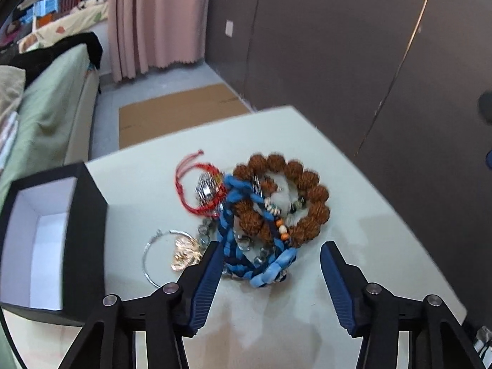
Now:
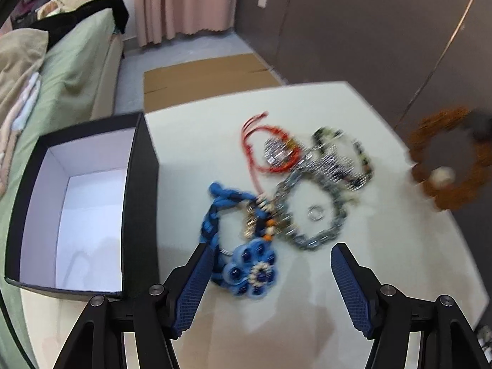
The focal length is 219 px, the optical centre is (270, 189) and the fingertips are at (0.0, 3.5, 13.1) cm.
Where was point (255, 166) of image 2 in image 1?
[185, 205]
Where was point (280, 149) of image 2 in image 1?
[209, 186]
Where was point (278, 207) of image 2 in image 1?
[202, 243]
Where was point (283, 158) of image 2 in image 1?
[211, 195]
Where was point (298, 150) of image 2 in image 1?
[223, 187]
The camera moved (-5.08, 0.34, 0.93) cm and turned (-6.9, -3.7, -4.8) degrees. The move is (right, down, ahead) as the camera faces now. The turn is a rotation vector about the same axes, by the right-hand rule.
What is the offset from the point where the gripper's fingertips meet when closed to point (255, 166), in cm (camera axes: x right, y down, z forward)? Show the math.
In image 1: (185, 205)
Lens distortion: too large to triangulate
Depth by eye ≈ 17.9 cm
Right of the camera = (x − centre x) × depth ÷ focal length = (255 − 270) × 17.9 ÷ 219 = -1.2 cm
Down from the camera = (y − centre y) × depth ÷ focal length = (166 − 189) × 17.9 ÷ 219 = -1.9 cm
Offset = (right, down, depth) − fingertips = (-1.2, -1.9, 17.9) − (0.0, 3.5, 13.1) = (-1.2, -5.4, 4.8) cm
If I closed now, would that point be between the fingertips? no
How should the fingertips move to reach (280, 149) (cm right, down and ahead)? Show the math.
In image 1: (209, 186)
Lens distortion: small
Corrected for the turn = (209, 186) rotated by (6.9, 3.7, 4.8) degrees = (225, 155)
Parallax in x = 225 − 280 = -55 px
Pixels from centre = 225 − 270 = -45 px
Depth = (focal length × move right − pixels from centre × move ahead) ÷ parallax = (219 × (-5.08) − (-45) × 0.93) ÷ (-55) = (-1112.52 − (-41.85)) ÷ (-55) = -1070.67 ÷ (-55) = 19.5 cm
Right of the camera = (x − centre x) × depth ÷ focal length = (280 − 270) × 19.5 ÷ 219 = 0.9 cm
Down from the camera = (y − centre y) × depth ÷ focal length = (149 − 189) × 19.5 ÷ 219 = -3.6 cm
Offset = (right, down, depth) − fingertips = (0.9, -3.6, 19.5) − (0.0, 3.5, 13.1) = (0.9, -7.1, 6.4) cm
If I closed now, would that point be between the fingertips? no
